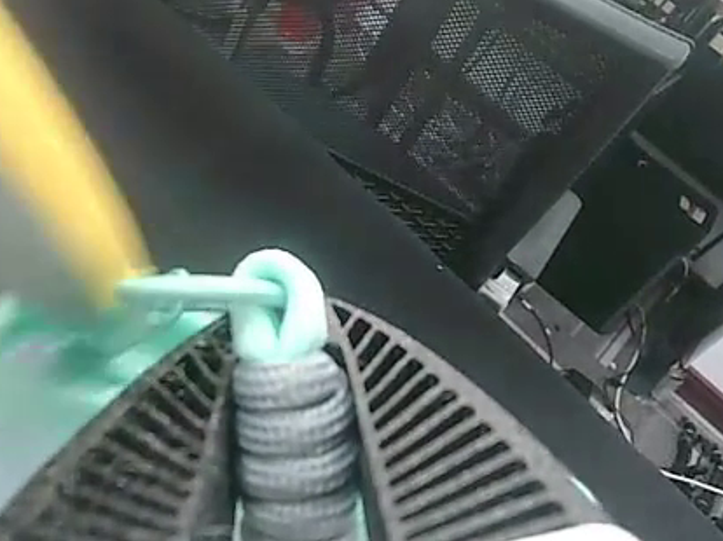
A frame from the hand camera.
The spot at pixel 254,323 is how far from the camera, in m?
0.121 m
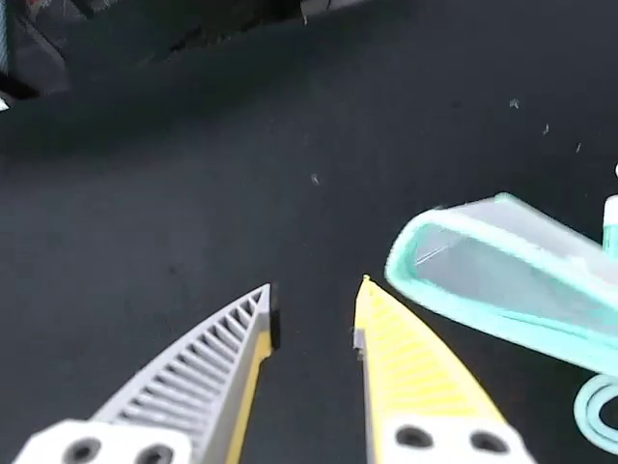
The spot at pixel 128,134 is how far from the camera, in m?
0.438 m
